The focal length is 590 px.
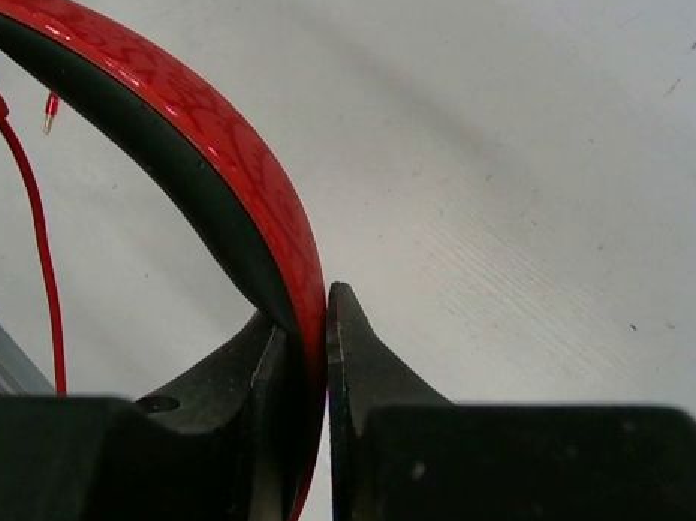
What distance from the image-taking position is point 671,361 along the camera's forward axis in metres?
0.360

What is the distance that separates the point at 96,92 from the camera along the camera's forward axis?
0.102 m

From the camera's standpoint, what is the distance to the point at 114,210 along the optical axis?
42.9 cm

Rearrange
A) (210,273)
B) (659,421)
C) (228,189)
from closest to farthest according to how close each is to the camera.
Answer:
(659,421)
(228,189)
(210,273)

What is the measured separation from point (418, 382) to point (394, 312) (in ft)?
0.972

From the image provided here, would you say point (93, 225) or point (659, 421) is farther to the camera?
point (93, 225)

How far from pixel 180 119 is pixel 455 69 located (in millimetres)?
327

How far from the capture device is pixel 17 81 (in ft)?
1.482

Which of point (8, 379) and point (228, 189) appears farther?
point (8, 379)

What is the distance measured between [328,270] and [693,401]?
23.9 centimetres

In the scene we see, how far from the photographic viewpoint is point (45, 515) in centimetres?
3.0

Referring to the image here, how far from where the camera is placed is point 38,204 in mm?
431

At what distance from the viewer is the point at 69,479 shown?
0.102 ft

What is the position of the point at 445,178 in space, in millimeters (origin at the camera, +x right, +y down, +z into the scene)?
(65, -55, 391)

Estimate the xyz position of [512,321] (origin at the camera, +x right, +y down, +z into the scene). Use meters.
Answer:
(0.105, 0.038, 0.378)

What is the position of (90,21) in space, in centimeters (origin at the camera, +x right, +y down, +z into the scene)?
(-4.8, -4.5, 10.7)

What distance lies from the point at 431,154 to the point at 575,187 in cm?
9.5

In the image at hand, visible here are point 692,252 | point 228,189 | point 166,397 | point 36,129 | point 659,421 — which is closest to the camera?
point 659,421

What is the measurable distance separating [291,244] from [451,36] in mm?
333

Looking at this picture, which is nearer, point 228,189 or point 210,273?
point 228,189

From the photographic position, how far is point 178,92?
0.351 ft

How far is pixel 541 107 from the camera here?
383mm
